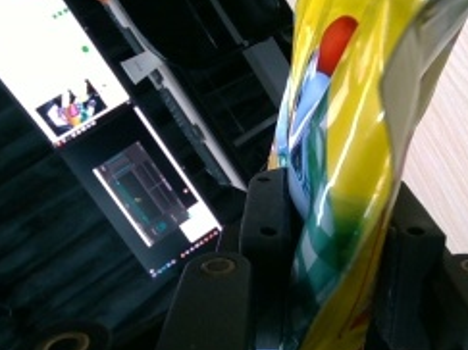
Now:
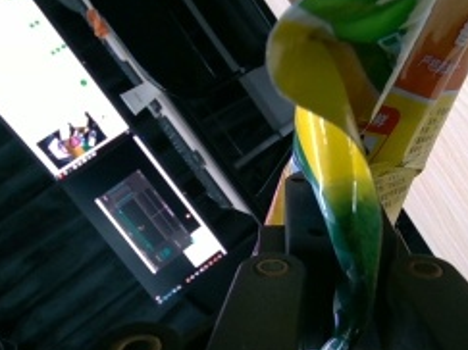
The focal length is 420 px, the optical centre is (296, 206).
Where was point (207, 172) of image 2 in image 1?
[206, 147]
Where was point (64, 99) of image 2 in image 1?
[65, 65]
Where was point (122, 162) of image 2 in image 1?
[121, 133]
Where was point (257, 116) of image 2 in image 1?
[261, 94]
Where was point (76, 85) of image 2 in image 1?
[77, 51]
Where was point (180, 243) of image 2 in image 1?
[176, 217]
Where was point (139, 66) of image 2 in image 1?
[140, 33]
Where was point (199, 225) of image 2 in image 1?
[196, 201]
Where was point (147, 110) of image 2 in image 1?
[148, 80]
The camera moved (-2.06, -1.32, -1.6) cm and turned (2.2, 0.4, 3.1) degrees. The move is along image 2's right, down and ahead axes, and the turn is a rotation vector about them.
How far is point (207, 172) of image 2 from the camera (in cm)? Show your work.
Same point in image 1: (206, 147)
Lens distortion: small
Without the rotation = (206, 147) rotated by (-2.2, -0.4, -3.1) degrees = (201, 168)
Shift in x = 201 − 207 = -6 px, too small to triangulate
Estimated depth ≈ 155.7 cm
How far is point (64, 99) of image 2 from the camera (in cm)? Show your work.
Same point in image 1: (65, 65)
Lens distortion: small
Without the rotation = (65, 65) rotated by (-2.2, -0.4, -3.1) degrees = (57, 95)
Shift in x = 57 − 64 = -7 px, too small to triangulate
Estimated depth ≈ 164.7 cm
